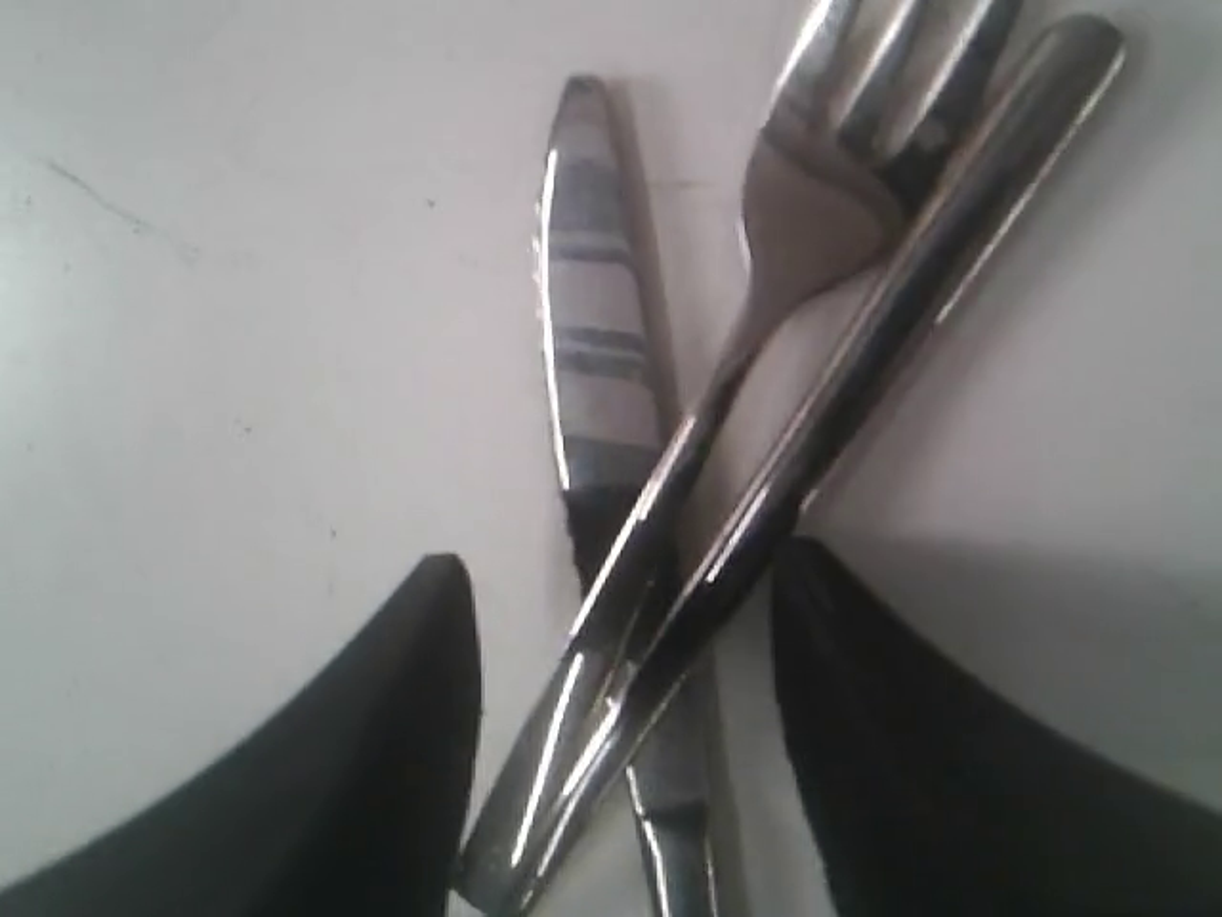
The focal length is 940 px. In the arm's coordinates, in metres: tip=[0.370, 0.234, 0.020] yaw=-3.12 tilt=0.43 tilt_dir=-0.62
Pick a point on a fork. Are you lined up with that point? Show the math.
Fork: at (850, 153)
Going straight down, the gripper lands at: (619, 655)
Offset right in the picture ~ 0.025 m
Offset up in the picture ~ 0.065 m
Picture right, in the arm's axes = (cos(yaw), sin(yaw)) = (cos(-3.12), sin(-3.12)) = (-1.000, -0.022)
Picture up, in the arm's axes = (-sin(yaw), cos(yaw)) = (0.022, -1.000)
Move = offset right * picture right + offset up * picture up = 0.025 * (-1.000, -0.022) + 0.065 * (0.022, -1.000) = (-0.024, -0.066) m
Goal = tip + move = (0.370, 0.234) + (-0.024, -0.066) = (0.346, 0.168) m
Length of the move = sqrt((-0.024)**2 + (-0.066)**2) = 0.070 m
Lined up (within 0.02 m)? 0.070 >= 0.02, so no
